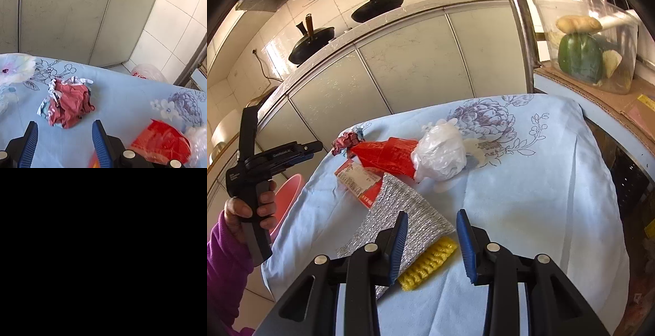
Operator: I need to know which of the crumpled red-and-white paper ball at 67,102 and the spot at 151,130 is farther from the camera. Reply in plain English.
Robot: The spot at 151,130, by depth.
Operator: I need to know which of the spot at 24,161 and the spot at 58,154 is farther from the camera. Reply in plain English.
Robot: The spot at 58,154, by depth.
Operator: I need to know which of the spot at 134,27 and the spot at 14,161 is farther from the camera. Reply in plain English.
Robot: The spot at 134,27, by depth.
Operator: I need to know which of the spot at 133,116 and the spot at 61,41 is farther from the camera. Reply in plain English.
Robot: The spot at 61,41, by depth.
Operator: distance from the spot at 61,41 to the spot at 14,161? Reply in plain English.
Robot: Looks like 67.3 centimeters.
